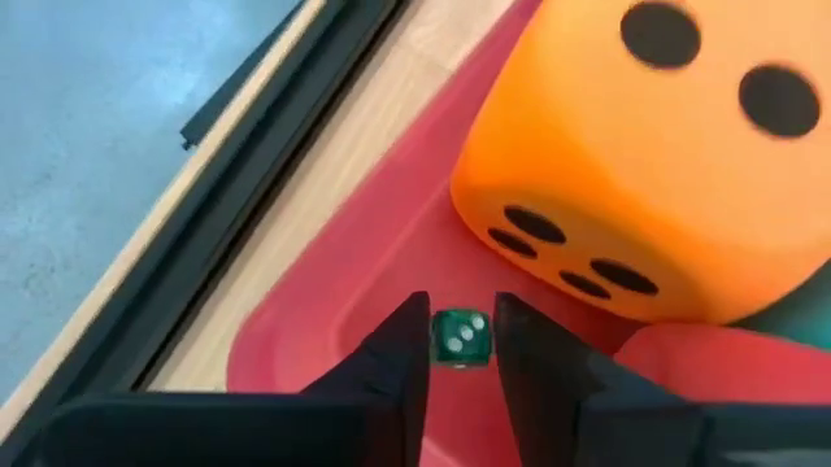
how far is the orange die at x=648, y=156 away from the gripper tips
Measure in centimetres. Reply in plain English. Straight-line range from the fingertips to the orange die at x=648, y=156: 5.7 cm.
how far is the tiny green die at x=457, y=341 away from the gripper tips
Measure in centimetres. Reply in plain English. Straight-line range from the fingertips to the tiny green die at x=457, y=341: 1.5 cm.
